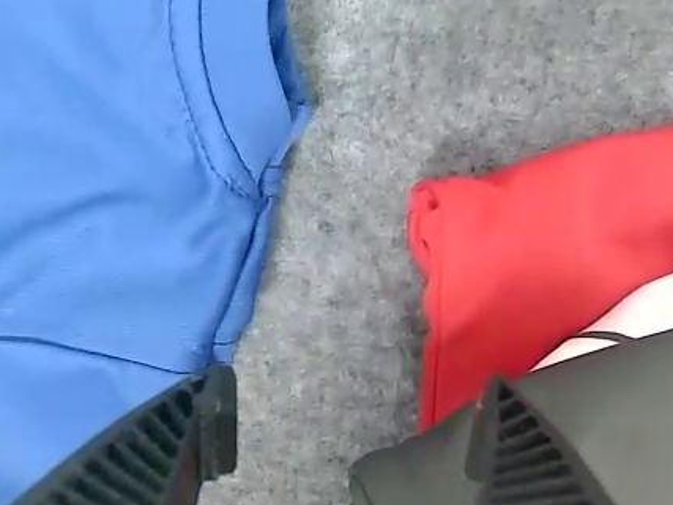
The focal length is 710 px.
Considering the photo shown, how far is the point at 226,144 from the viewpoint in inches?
8.22

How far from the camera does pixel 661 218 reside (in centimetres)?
21.1

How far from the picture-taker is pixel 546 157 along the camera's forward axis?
0.688 ft

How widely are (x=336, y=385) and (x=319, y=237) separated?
0.167ft

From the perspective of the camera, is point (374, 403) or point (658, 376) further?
point (374, 403)

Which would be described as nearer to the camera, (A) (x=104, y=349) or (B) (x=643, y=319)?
(B) (x=643, y=319)

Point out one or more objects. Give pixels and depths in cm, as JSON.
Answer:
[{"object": "dark shirt", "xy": [654, 448], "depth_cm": 17.3}, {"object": "red shirt", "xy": [590, 243], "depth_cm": 20.6}]

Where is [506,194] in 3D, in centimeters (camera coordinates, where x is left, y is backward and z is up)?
(-4.7, -20.0, 1.6)

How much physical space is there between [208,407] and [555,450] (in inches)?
2.14

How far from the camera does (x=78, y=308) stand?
8.73 inches

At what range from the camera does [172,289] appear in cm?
22.3

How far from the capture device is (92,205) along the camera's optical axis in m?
0.215

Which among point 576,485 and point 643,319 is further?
point 643,319

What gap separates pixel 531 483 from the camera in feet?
0.324

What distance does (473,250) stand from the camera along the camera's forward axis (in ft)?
0.643

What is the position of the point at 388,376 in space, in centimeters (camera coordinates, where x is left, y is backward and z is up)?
(-1.7, -23.7, -4.1)

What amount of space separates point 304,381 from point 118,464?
13.6cm

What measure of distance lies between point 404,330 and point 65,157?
0.392 ft
